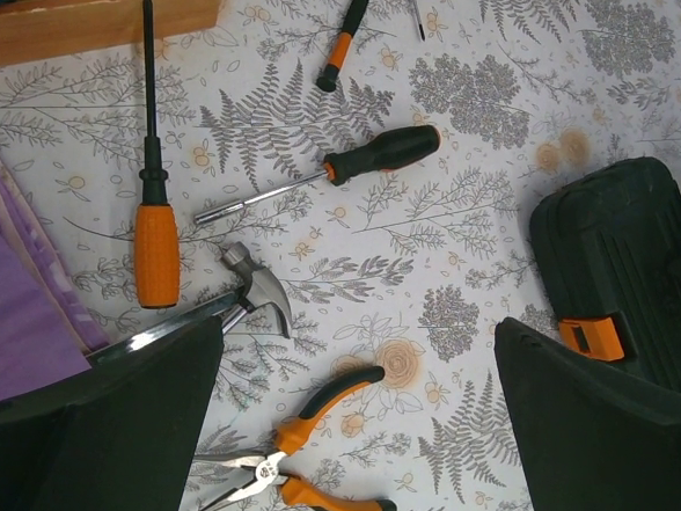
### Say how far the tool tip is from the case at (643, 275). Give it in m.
Looks like 0.331 metres.

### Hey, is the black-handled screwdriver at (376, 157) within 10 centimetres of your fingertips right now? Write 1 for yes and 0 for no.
0

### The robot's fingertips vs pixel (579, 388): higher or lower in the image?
In the image, the robot's fingertips appear higher than pixel (579, 388).

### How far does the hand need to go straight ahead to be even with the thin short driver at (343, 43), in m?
Approximately 0.277 metres.

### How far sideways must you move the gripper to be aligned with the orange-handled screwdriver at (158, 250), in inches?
Close to 4.8 inches to the left.

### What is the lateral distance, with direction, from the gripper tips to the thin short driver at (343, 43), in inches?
That's 0.6 inches to the left.

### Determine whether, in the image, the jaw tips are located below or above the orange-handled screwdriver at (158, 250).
The jaw tips appear below the orange-handled screwdriver at (158, 250) in the image.

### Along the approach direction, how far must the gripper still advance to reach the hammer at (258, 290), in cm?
Still 10.2 centimetres.

